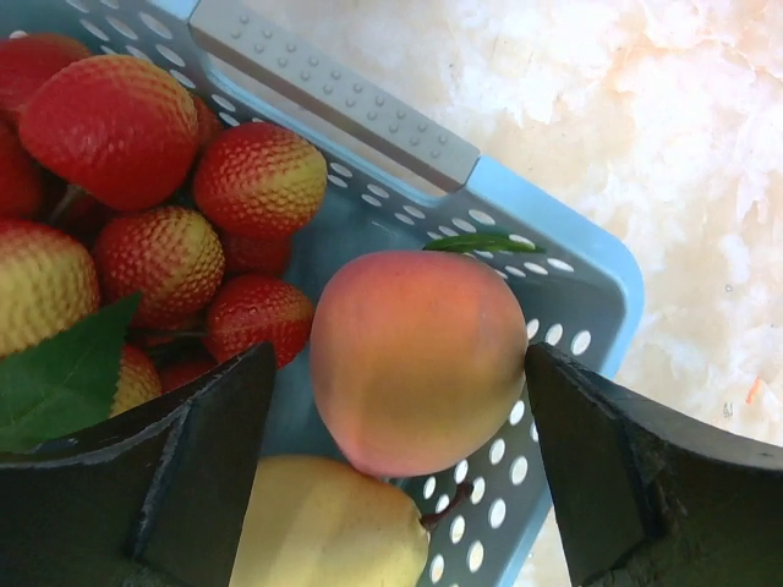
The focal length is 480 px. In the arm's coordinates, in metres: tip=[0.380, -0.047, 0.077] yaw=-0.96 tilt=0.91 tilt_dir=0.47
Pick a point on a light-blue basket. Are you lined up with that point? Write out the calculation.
Light-blue basket: pixel (580, 294)
Where the gripper would land if it went straight down: (400, 355)
Gap right in the image ~ 0.057 m
Gap up in the image ~ 0.019 m
Image right, in the arm's axes = (cos(yaw), sin(yaw)) = (cos(-0.96), sin(-0.96)) = (0.574, -0.819)
Image up, in the arm's axes = (-sin(yaw), cos(yaw)) = (0.819, 0.574)
Move = gap right * image right + gap up * image up = 0.057 * (0.574, -0.819) + 0.019 * (0.819, 0.574) = (0.048, -0.036) m
Target = tip + move = (0.380, -0.047) + (0.048, -0.036) = (0.428, -0.083) m
Distance to move = sqrt(0.048**2 + (-0.036)**2) = 0.060 m
Lined up (within 0.02 m)? 0.060 >= 0.02, so no
